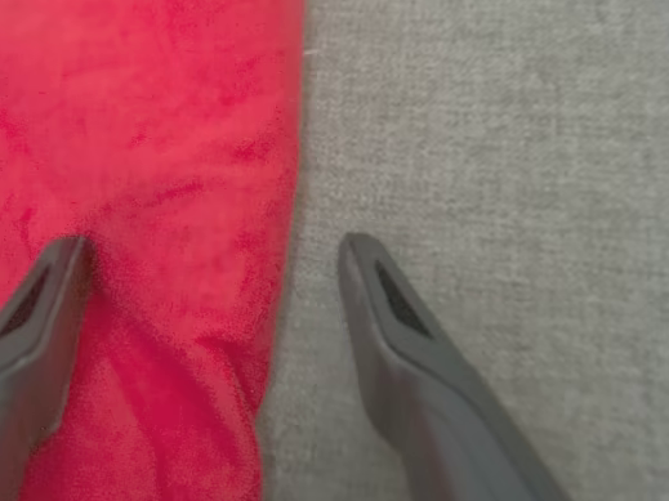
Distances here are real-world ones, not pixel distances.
distance from point (190, 274) to point (581, 188)? Roughly is fine.
58 mm
distance from point (512, 13) to point (561, 21)? Roughly is fine.
8 mm
distance from point (482, 286) to point (552, 439)? Roughly is fine.
21 mm
Can you tell me which is farther away, point (512, 13) or point (552, 439)?
point (512, 13)
From where this photo was taken, how far away is point (561, 21)? Roughly is fine.
110 mm
Give me the depth of point (482, 286). Roughly is fine.
95 mm
